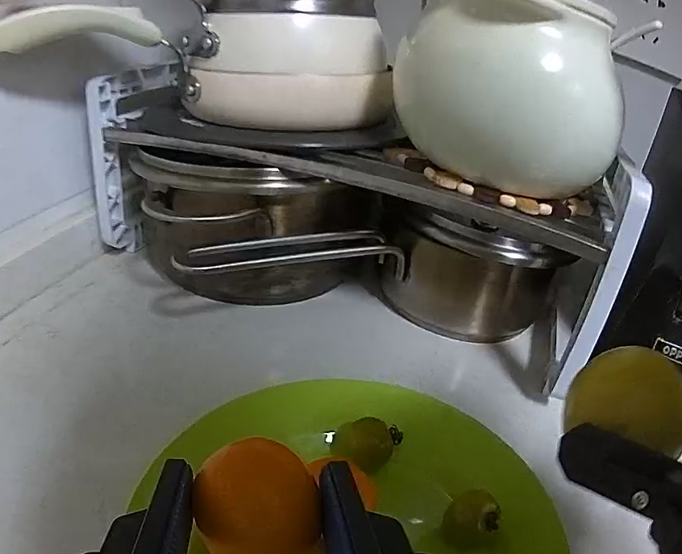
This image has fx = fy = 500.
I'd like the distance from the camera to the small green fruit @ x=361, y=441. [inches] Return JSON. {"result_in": 9.8}
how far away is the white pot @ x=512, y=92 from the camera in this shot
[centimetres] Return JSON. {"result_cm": 24.8}
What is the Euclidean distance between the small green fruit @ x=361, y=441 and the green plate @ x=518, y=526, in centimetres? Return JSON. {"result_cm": 9.8}
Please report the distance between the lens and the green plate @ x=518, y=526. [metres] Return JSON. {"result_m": 0.224}
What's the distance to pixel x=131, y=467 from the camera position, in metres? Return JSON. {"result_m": 0.240}
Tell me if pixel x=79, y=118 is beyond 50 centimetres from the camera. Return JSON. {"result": false}
